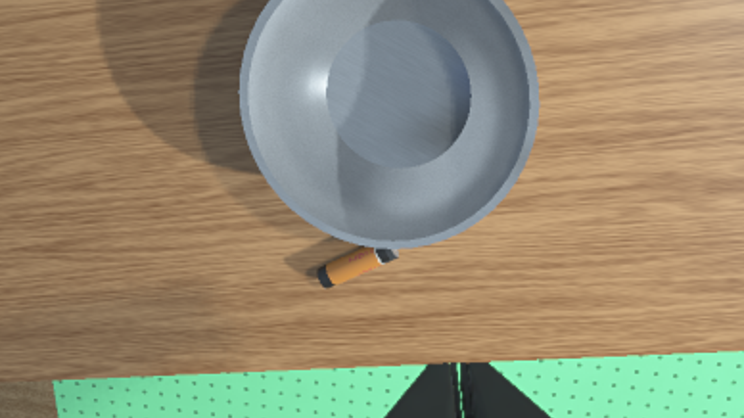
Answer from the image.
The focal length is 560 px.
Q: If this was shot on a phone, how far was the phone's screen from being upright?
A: 69 degrees
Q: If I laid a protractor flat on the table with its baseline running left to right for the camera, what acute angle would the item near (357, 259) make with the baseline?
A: 28 degrees
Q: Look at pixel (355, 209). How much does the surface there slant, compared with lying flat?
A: 64 degrees
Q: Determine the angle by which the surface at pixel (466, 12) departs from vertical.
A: 33 degrees
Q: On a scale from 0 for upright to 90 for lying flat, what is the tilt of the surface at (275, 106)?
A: 27 degrees
